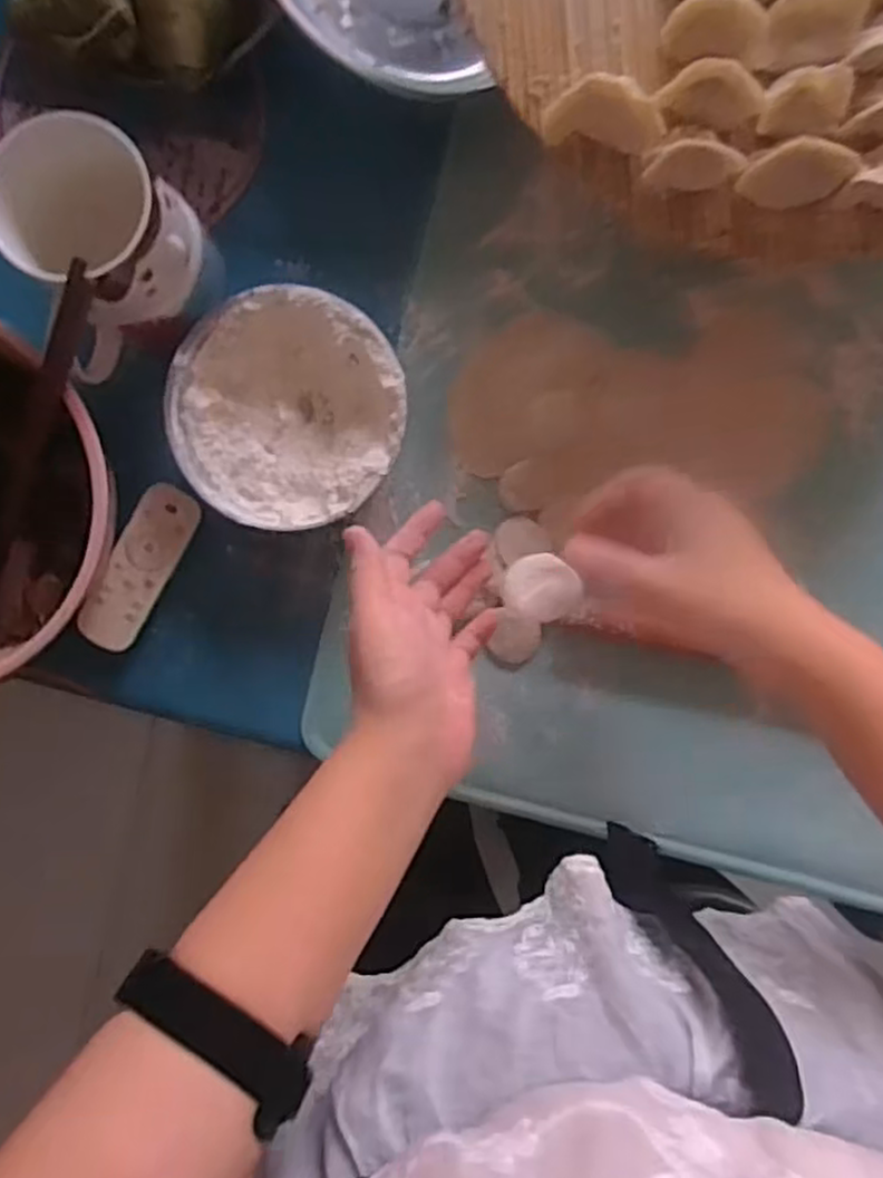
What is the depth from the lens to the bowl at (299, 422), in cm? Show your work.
Edges: (284, 284), (284, 532)
True size across the view ≈ 15.1 cm
Size in pixels = 532 − 284 = 248 px
Focal length ≈ 800 px
Depth = focal length × true size ÷ size in pixels = 800 × 15.1 ÷ 248 = 48.7 cm
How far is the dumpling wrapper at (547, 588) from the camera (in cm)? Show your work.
Edges: (499, 590), (584, 591)
True size across the view ≈ 4.5 cm
Size in pixels = √((584 − 499)² + (591 − 590)²) = 85 px
Depth = focal length × true size ÷ size in pixels = 800 × 4.5 ÷ 85 = 42.4 cm
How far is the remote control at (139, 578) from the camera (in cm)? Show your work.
Edges: (181, 490), (95, 647)
True size across the view ≈ 11.2 cm
Size in pixels = √((181 − 95)² + (647 − 490)²) = 179 px
Depth = focal length × true size ÷ size in pixels = 800 × 11.2 ÷ 179 = 50.1 cm
